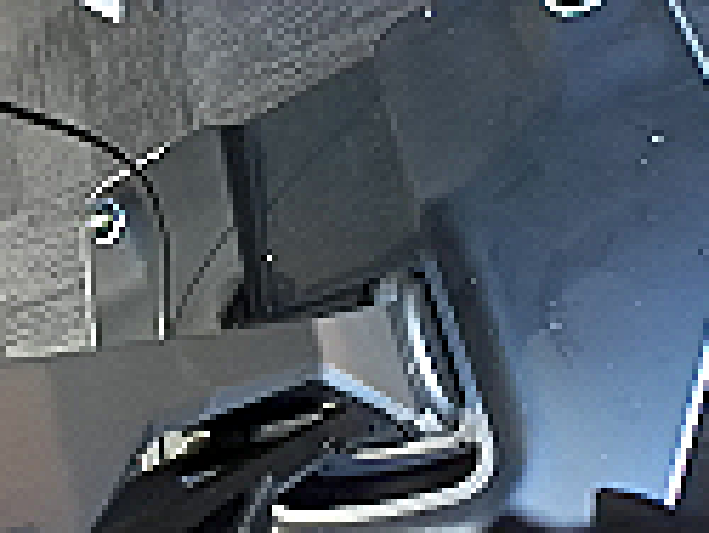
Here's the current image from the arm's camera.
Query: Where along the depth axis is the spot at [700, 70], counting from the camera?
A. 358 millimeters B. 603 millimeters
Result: A.
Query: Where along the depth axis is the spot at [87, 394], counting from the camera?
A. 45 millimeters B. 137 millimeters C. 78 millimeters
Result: B.
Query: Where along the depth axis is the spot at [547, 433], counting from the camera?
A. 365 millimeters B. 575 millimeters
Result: A.
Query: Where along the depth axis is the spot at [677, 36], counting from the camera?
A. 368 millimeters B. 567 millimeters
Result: A.
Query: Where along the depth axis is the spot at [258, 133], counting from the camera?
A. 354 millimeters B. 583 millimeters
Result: B.
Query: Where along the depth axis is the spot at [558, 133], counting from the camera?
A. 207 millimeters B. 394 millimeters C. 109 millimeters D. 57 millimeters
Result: B.
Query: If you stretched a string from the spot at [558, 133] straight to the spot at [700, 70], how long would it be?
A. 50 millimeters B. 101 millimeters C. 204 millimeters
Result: B.
